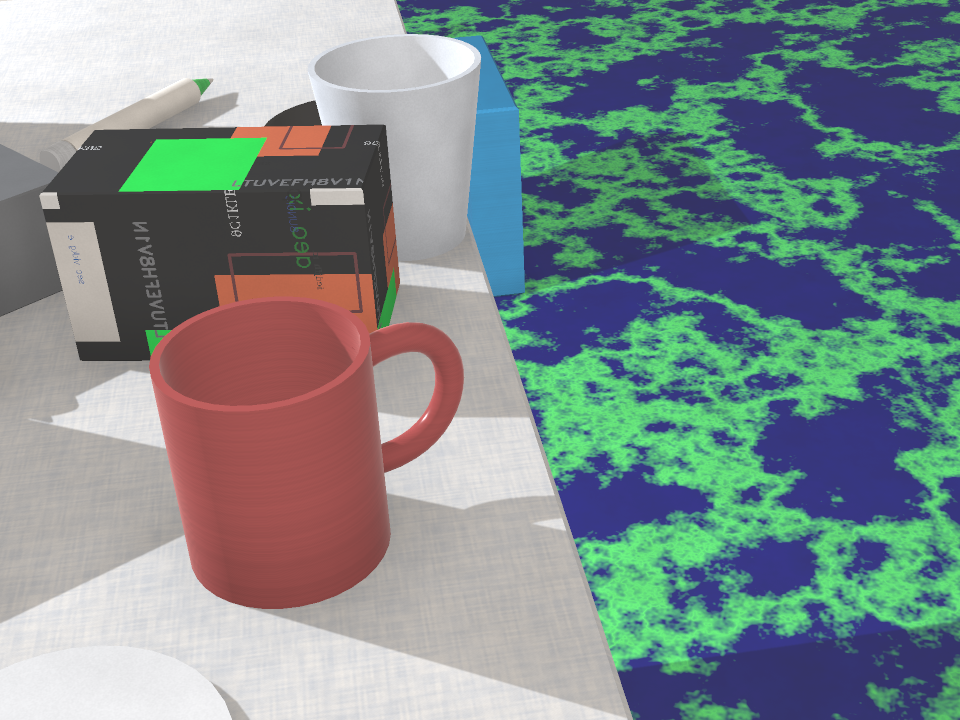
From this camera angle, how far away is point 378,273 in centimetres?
53.0

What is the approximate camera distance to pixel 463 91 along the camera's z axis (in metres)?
0.572

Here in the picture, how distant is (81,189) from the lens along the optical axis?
1.663 feet

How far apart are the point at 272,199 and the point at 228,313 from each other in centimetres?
8.8

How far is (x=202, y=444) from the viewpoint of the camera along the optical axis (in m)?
0.382

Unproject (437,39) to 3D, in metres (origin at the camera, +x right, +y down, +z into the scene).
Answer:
(-0.020, -0.151, 0.613)

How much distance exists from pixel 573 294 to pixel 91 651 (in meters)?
1.695

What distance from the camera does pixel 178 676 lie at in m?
0.383

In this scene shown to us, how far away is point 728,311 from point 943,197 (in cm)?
57.0

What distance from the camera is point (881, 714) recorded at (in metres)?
1.298

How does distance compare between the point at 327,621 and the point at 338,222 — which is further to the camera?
the point at 338,222

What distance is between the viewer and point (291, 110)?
28.08 inches

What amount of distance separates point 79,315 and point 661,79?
2.467m

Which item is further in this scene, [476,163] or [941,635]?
[476,163]

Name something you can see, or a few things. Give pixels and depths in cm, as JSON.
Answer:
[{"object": "box", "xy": [219, 227], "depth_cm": 50.8}, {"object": "mug", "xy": [295, 460], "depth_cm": 38.3}]

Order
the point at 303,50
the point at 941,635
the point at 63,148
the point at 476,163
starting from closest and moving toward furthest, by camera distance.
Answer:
the point at 63,148 → the point at 303,50 → the point at 941,635 → the point at 476,163

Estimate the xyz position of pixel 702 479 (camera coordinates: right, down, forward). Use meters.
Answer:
(0.280, 0.150, 1.636)

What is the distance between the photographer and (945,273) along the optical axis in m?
2.057
